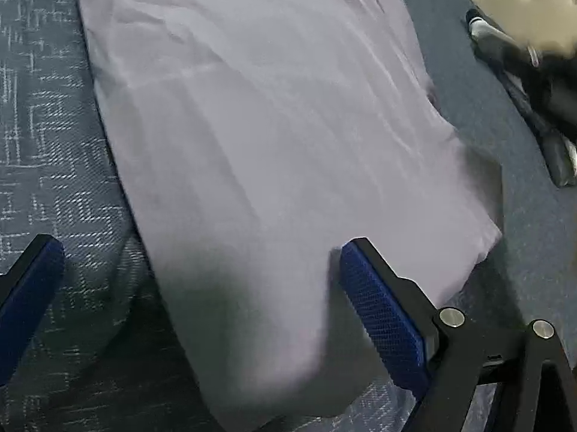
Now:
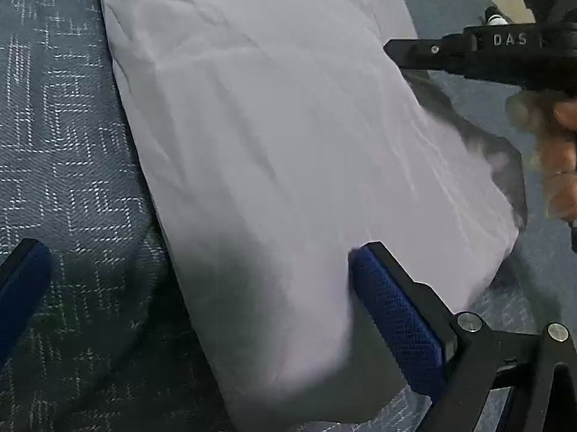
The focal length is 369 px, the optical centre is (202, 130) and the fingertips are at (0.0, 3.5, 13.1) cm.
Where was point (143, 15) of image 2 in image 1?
[116, 39]
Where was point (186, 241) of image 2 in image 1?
[165, 246]
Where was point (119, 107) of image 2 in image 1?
[99, 124]
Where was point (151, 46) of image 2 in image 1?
[124, 67]
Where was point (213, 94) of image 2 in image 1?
[181, 111]
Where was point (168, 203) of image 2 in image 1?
[145, 211]
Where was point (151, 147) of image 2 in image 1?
[128, 160]
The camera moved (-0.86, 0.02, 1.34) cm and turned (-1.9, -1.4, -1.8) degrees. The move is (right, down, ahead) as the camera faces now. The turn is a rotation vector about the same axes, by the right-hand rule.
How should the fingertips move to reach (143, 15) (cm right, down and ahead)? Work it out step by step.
Same point in image 1: (116, 39)
Lens distortion: small
Corrected for the turn = (116, 39) rotated by (1.9, 1.4, 1.8) degrees = (128, 24)
Disparity in x = 128 - 143 = -15 px
Pixels from centre = 128 - 202 = -74 px
Depth = (focal length * move right - pixels from centre * move ahead) / disparity = (369 * (-0.86) - (-74) * 1.34) / (-15) = (-317.34 - (-99.16)) / (-15) = -218.18 / (-15) = 14.5 cm
Right of the camera ~ -2.5 cm
Down from the camera ~ -4.7 cm
Offset = (right, down, depth) - fingertips = (-2.5, -4.7, 14.5) - (0.0, 3.5, 13.1) = (-2.5, -8.2, 1.4) cm
If I closed now, would that point be between the fingertips? no
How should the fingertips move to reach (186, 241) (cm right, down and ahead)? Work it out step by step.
Same point in image 1: (165, 246)
Lens distortion: too large to triangulate
Depth ~ 12.2 cm
Right of the camera = (x - centre x) * depth / focal length = (186 - 202) * 12.2 / 369 = -0.5 cm
Down from the camera = (y - centre y) * depth / focal length = (241 - 130) * 12.2 / 369 = 3.7 cm
Offset = (right, down, depth) - fingertips = (-0.5, 3.7, 12.2) - (0.0, 3.5, 13.1) = (-0.5, 0.2, -0.9) cm
If I closed now, would that point be between the fingertips? yes
